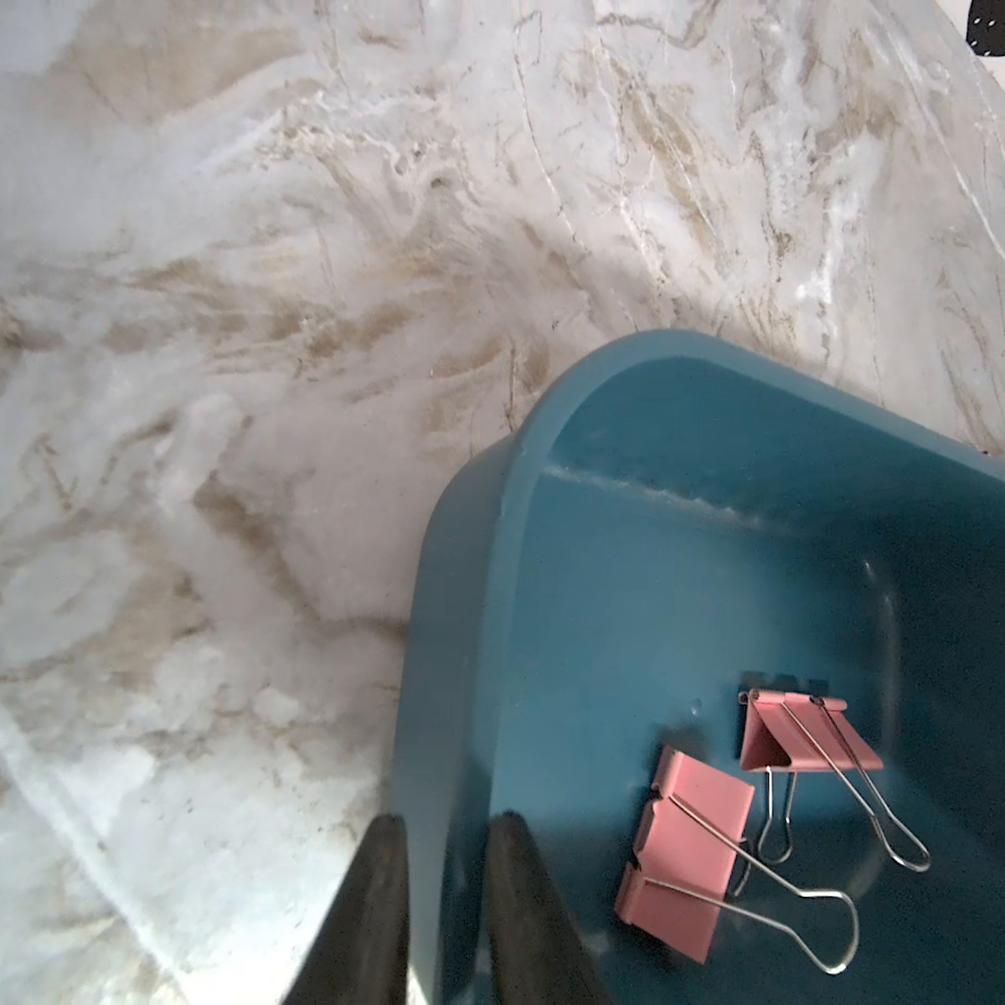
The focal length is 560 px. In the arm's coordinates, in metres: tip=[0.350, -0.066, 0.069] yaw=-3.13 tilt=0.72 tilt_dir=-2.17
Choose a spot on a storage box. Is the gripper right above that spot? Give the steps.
Storage box: at (699, 566)
Going straight down, the gripper lands at: (351, 744)
Offset right in the image ≈ 0.124 m
Offset up in the image ≈ 0.044 m
Image right, in the arm's axes = (cos(yaw), sin(yaw)) = (cos(-3.13), sin(-3.13)) = (-1.000, -0.012)
Image up, in the arm's axes = (-sin(yaw), cos(yaw)) = (0.012, -1.000)
Move = offset right · image right + offset up · image up = 0.124 · (-1.000, -0.012) + 0.044 · (0.012, -1.000) = (-0.123, -0.045) m
New position = tip + move = (0.350, -0.066) + (-0.123, -0.045) = (0.227, -0.111) m
Distance to move = √((-0.123)² + (-0.045)²) = 0.131 m
Lined up (within 0.02 m)? 0.131 ≥ 0.02, so no
